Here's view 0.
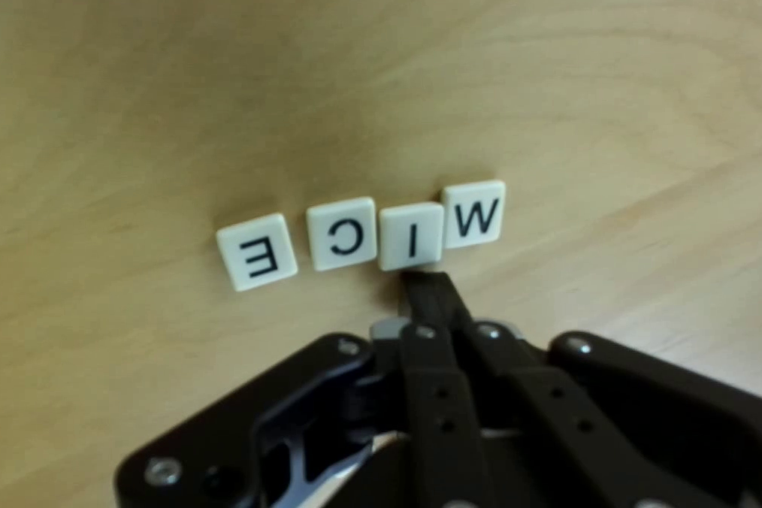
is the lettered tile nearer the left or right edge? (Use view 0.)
left
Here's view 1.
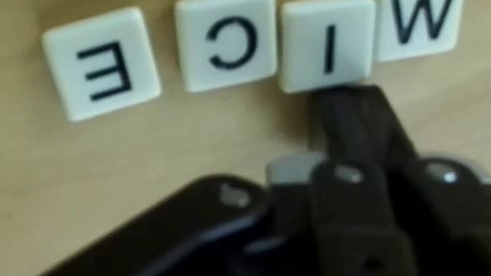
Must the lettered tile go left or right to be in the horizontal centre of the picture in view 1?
right
